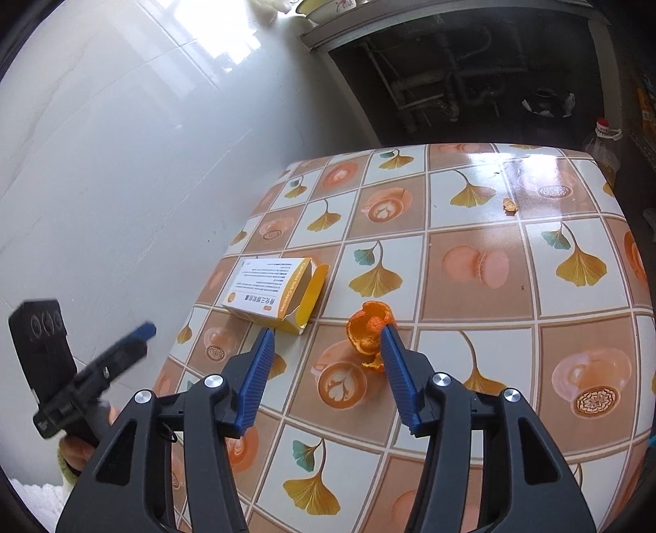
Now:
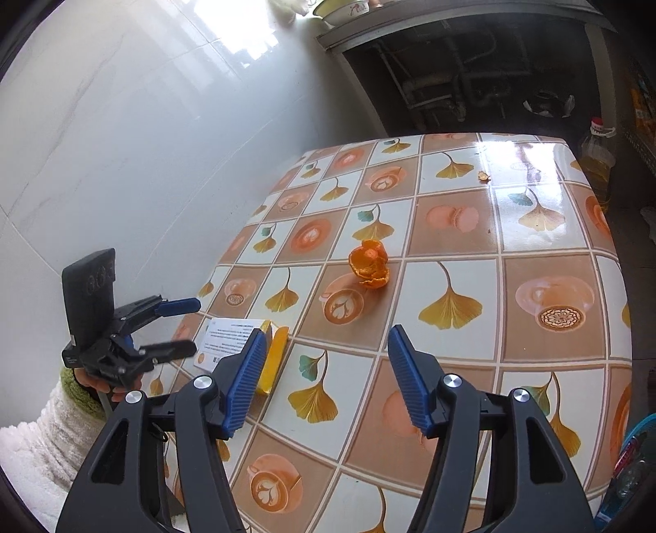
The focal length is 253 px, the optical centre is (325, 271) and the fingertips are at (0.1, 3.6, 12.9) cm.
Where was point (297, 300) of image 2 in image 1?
[286, 368]
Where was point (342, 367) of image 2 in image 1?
[344, 462]
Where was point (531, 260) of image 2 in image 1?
[572, 329]
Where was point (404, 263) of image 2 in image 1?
[418, 330]
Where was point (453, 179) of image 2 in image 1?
[472, 208]
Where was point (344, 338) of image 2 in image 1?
[344, 427]
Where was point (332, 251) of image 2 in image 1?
[325, 304]
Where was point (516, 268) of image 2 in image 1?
[554, 340]
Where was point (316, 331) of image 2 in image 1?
[310, 414]
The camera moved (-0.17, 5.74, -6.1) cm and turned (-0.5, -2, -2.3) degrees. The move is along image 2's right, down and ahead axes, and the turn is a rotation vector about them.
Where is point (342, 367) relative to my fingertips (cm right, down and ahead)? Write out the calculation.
In image 1: (344, 462)
Lens distortion: too large to triangulate
Depth ~ 21.2 cm
Right of the camera ~ 1.5 cm
Down from the camera ~ 8.5 cm
Offset = (right, down, depth) - fingertips = (1.5, 8.5, 21.2) - (0.1, 3.6, 12.9) = (1.4, 4.9, 8.3) cm
Between the fingers? no
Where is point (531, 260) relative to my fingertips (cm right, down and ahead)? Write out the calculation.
In image 1: (572, 329)
Lens distortion: too large to triangulate
Depth ~ 16.8 cm
Right of the camera ~ 18.2 cm
Down from the camera ~ -0.9 cm
Offset = (right, down, depth) - fingertips = (18.2, -0.9, 16.8) - (0.1, 3.6, 12.9) = (18.1, -4.5, 3.9) cm
Between the fingers? no
